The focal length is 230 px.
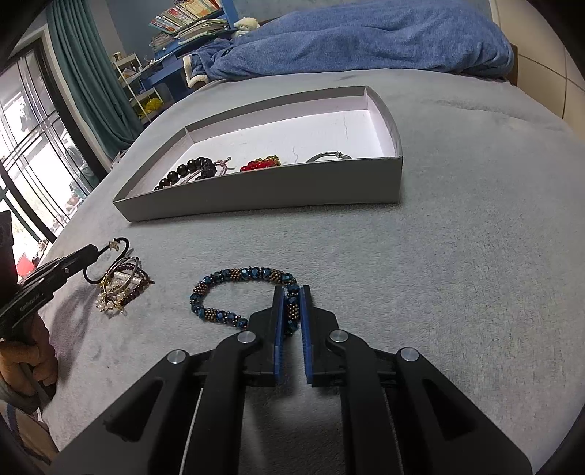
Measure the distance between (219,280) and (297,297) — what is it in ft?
0.17

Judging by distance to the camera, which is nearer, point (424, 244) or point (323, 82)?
point (424, 244)

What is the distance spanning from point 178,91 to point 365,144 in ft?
6.39

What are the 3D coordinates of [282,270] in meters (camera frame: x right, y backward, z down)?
(-0.004, -0.132, 0.017)

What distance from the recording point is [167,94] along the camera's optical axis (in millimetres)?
1561

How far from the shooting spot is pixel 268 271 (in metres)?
0.13

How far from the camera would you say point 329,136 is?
0.720 feet

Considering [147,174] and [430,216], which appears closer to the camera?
[430,216]

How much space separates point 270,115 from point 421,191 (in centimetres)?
23.3

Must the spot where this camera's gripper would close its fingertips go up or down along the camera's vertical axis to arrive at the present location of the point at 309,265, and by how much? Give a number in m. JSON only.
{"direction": "up", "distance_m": 0.022}

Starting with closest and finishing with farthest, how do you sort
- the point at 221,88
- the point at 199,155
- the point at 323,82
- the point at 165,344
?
the point at 165,344
the point at 199,155
the point at 323,82
the point at 221,88

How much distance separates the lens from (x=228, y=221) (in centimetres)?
17.3

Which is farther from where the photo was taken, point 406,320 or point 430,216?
point 430,216

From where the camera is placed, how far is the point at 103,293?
0.15 metres

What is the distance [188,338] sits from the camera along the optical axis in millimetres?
116

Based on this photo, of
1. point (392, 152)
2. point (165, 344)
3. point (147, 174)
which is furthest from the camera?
point (147, 174)

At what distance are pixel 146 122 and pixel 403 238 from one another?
2.38m

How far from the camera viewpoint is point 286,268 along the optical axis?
0.13 m

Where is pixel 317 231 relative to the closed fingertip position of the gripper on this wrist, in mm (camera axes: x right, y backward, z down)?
(16, -15, -42)

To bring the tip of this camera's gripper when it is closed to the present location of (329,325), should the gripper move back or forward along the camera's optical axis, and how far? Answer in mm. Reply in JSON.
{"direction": "back", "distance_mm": 44}

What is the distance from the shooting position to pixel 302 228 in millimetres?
149

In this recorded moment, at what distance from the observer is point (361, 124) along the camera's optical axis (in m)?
0.23

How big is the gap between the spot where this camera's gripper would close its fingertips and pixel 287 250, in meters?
0.03

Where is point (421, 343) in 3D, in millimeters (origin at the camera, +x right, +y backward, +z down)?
(61, -84, 48)

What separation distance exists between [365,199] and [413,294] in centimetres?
7.1

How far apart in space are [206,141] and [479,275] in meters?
0.37

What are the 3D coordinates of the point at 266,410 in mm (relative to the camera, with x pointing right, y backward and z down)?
(-11, -82, 78)
